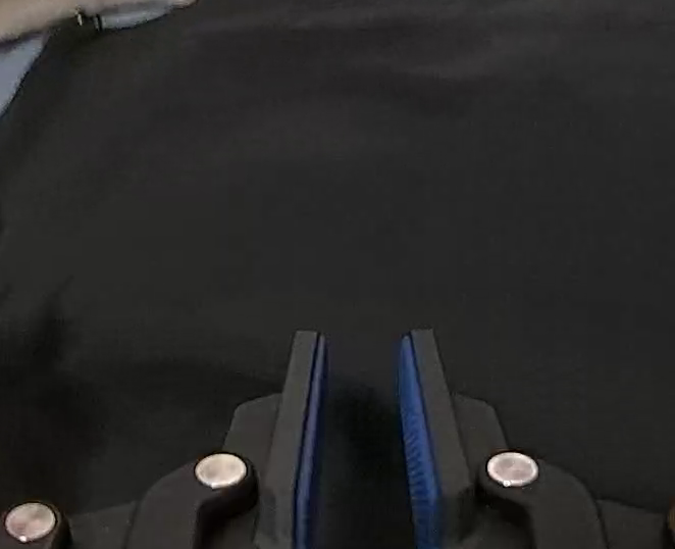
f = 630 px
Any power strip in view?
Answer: No
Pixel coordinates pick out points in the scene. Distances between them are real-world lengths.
Find the distance between the point at x=5, y=111 and the point at x=276, y=46. Tell me briefly.
Answer: Estimated: 17.9 cm.
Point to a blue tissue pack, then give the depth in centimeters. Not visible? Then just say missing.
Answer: missing
Is a black garment visible?
Answer: Yes
What is the depth value of the point at x=174, y=188? Tell me briefly.
Answer: It's 22.7 cm away.
